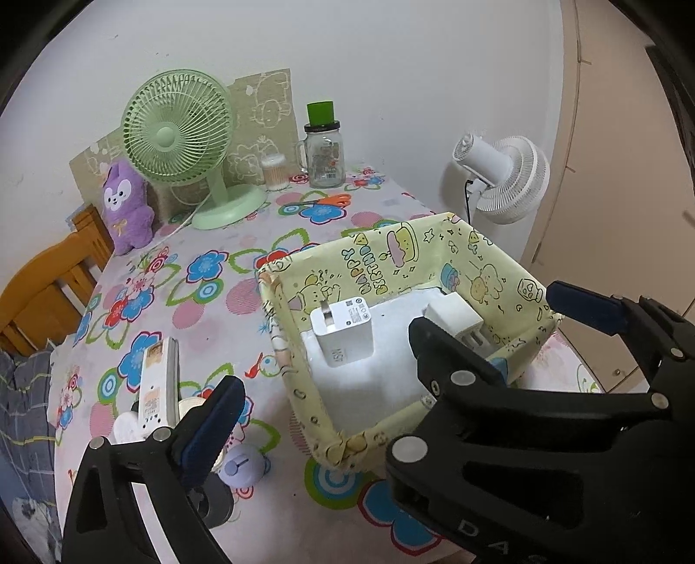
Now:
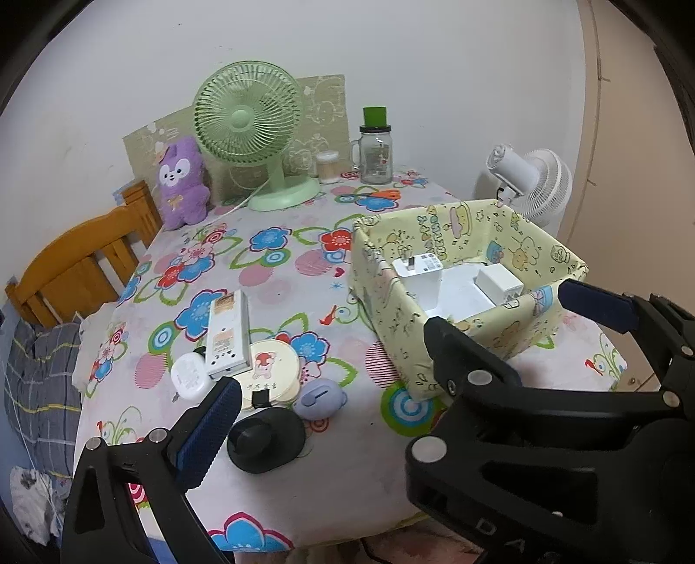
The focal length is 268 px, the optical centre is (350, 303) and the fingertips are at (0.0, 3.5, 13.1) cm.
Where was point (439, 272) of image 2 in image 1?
[367, 323]
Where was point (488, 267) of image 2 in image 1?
[440, 298]
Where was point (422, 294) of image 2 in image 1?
[350, 347]
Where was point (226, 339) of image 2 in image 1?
[153, 400]
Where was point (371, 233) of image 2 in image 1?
[283, 279]
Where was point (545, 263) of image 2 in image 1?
[510, 299]
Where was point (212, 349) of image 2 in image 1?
[143, 410]
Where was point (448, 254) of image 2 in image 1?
[389, 286]
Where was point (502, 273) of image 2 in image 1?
[455, 310]
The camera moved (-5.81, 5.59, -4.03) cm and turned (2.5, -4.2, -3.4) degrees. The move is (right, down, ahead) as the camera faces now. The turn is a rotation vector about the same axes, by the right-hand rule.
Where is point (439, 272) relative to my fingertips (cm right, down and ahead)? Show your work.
Same point in image 1: (367, 323)
Lens distortion: small
Without the rotation = (367, 323) rotated by (-2.5, 4.2, 3.4) degrees = (385, 337)
Parallax in y = 337 − 272 = 65 px
Pixels from centre = 337 − 303 = 34 px
Depth = (focal length × move down − pixels from centre × move ahead) ÷ parallax = (268 × 5.59 − 34 × (-4.03)) ÷ 65 = (1498.12 − (-137.02)) ÷ 65 = 1635.14 ÷ 65 = 25.2 cm
Right of the camera ≈ 8.8 cm
Down from the camera ≈ -3.0 cm
Offset = (right, down, depth) − fingertips = (8.8, -3.0, 25.2) − (0.0, 3.5, 13.1) = (8.8, -6.5, 12.1) cm
Between the fingers? no
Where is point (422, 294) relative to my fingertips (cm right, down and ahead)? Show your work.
Same point in image 1: (350, 347)
Lens distortion: small
Without the rotation = (350, 347) rotated by (-2.5, 4.2, 3.4) degrees = (367, 360)
Parallax in y = 360 − 294 = 66 px
Pixels from centre = 360 − 303 = 57 px
Depth = (focal length × move down − pixels from centre × move ahead) ÷ parallax = (268 × 5.59 − 57 × (-4.03)) ÷ 66 = (1498.12 − (-229.71)) ÷ 66 = 1727.83 ÷ 66 = 26.2 cm
Right of the camera ≈ 7.2 cm
Down from the camera ≈ -0.9 cm
Offset = (right, down, depth) − fingertips = (7.2, -0.9, 26.2) − (0.0, 3.5, 13.1) = (7.2, -4.4, 13.1) cm
Between the fingers? no
